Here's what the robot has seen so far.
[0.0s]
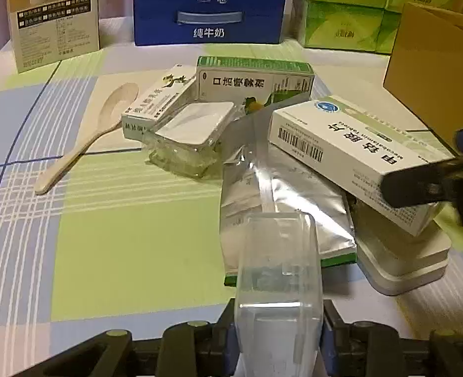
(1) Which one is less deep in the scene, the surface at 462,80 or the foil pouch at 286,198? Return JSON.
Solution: {"answer": "foil pouch at 286,198"}
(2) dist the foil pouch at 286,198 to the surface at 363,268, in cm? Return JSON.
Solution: {"answer_cm": 7.2}
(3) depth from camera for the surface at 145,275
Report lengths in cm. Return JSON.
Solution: {"answer_cm": 23.2}
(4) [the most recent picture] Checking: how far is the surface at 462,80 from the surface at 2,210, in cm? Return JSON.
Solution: {"answer_cm": 46.0}
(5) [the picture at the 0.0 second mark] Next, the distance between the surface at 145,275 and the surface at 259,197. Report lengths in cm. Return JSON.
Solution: {"answer_cm": 8.9}
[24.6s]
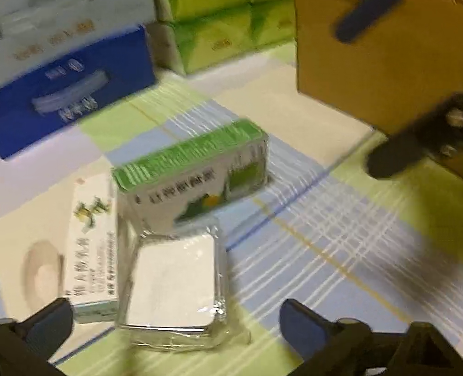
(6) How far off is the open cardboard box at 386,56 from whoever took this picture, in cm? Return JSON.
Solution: {"answer_cm": 29.2}
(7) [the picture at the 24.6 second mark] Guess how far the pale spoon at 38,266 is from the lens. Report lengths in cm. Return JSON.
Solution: {"answer_cm": 22.1}
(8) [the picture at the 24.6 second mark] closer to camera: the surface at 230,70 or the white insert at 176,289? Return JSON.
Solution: {"answer": "white insert at 176,289"}
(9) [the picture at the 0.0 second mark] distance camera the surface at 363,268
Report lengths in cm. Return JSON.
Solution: {"answer_cm": 23.4}
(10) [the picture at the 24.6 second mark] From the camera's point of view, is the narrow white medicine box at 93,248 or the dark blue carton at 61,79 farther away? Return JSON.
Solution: {"answer": "dark blue carton"}
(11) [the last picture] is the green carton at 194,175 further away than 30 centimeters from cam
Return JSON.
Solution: {"answer": false}
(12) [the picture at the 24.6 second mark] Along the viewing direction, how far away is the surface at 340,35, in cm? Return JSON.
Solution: {"answer_cm": 19.8}
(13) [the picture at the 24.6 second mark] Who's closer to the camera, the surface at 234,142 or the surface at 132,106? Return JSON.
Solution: {"answer": "surface at 234,142"}
